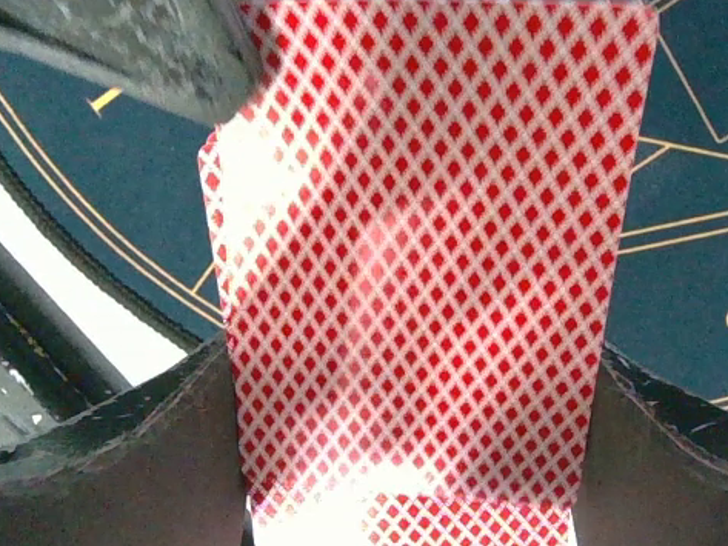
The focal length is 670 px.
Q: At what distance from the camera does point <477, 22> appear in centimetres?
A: roughly 8.8cm
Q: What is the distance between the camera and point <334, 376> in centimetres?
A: roughly 11.5cm
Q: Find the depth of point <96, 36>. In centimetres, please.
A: roughly 8.4cm
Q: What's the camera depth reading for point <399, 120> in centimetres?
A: roughly 9.6cm
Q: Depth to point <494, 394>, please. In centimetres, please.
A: roughly 11.4cm
